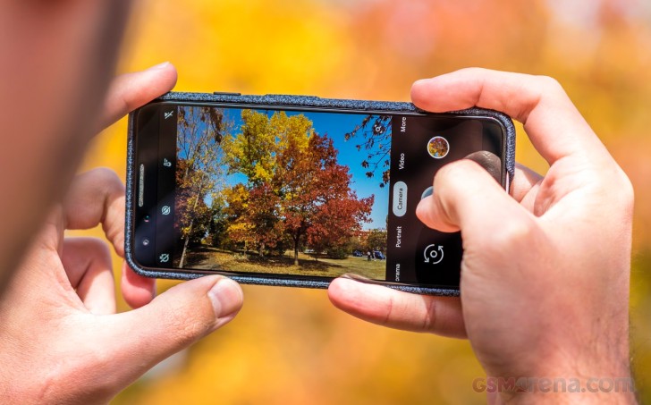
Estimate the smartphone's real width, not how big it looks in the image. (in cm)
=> 7.8 centimetres
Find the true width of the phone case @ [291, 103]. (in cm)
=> 7.9 centimetres
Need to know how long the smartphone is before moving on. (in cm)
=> 15.5 centimetres
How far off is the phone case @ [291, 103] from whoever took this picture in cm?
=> 35.0 centimetres
